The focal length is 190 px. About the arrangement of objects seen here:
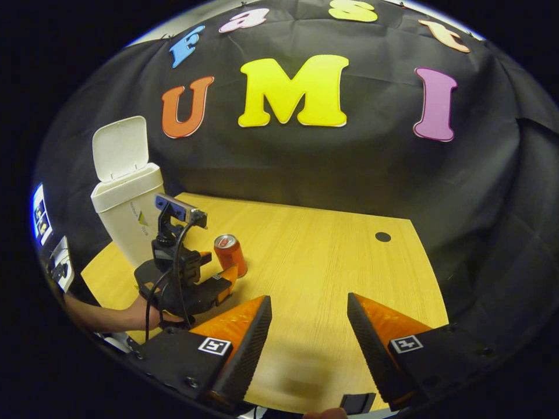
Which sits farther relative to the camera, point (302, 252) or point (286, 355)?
point (302, 252)

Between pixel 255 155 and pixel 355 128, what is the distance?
34.5 cm

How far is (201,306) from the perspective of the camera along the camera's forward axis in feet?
0.681

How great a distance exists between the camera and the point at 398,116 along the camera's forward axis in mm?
394

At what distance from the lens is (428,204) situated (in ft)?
1.649

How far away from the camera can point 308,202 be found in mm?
675

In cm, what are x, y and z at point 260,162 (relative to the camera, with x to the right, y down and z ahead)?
(-7.0, -18.6, 63.8)

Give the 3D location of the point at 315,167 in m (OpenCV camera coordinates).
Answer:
(0.115, -0.156, 0.583)

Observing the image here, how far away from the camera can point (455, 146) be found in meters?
0.357

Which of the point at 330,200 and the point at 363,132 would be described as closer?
the point at 363,132

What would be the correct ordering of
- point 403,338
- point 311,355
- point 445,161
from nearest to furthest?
1. point 403,338
2. point 311,355
3. point 445,161

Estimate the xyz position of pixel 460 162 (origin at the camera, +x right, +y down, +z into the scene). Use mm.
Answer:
(581, -189, 373)

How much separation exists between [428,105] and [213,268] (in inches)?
32.00

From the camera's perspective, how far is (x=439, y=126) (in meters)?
0.348

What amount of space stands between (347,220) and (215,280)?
50.3cm

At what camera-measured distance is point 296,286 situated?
391 millimetres

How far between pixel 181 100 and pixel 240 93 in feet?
1.040

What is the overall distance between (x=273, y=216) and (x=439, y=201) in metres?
0.615

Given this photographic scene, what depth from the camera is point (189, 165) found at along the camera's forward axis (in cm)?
73.9

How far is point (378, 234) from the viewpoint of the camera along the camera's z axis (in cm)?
54.0

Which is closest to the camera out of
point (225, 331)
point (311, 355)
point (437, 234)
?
point (225, 331)

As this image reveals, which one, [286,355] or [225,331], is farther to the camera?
[286,355]

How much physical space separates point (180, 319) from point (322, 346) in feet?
0.809
